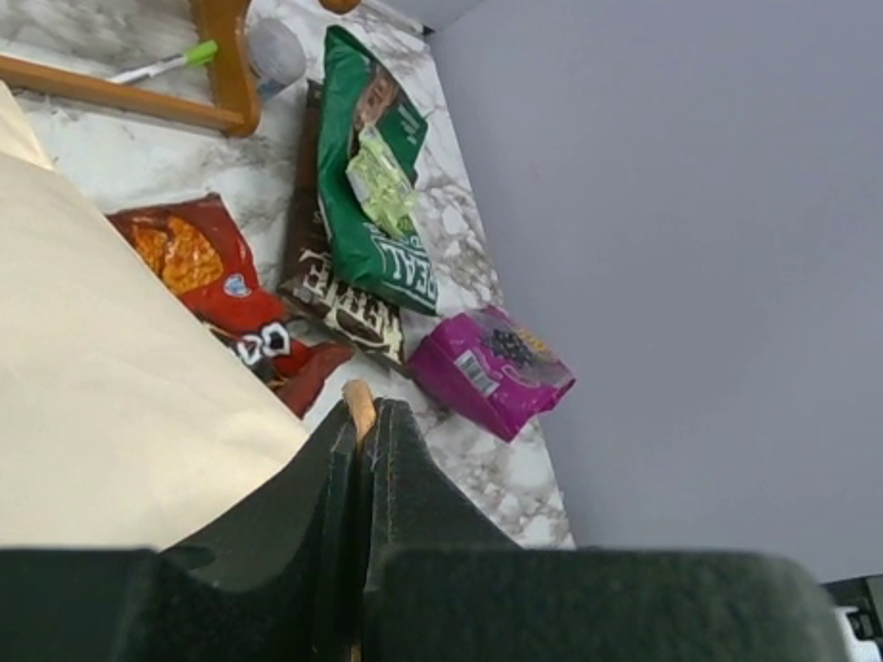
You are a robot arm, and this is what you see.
Operator: Suppose the brown packet at x=317, y=296 is to be moved into the purple packet at x=494, y=373's column of the photo. Is the needed shift toward the right?
Robot: yes
Operator: After rotating the picture half a turn, is the purple packet at x=494, y=373 on the left or right of the brown packet at x=317, y=296?
Robot: left
